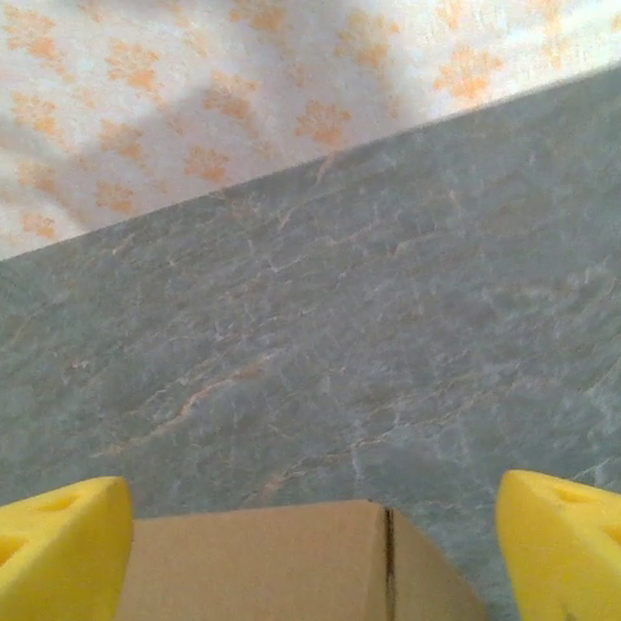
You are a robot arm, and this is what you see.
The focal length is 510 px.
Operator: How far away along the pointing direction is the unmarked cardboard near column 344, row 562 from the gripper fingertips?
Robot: 3.1 centimeters.
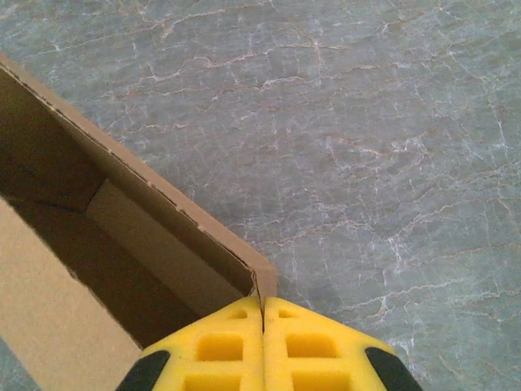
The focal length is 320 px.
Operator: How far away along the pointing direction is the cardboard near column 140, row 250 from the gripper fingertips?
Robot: 13.6 centimeters.
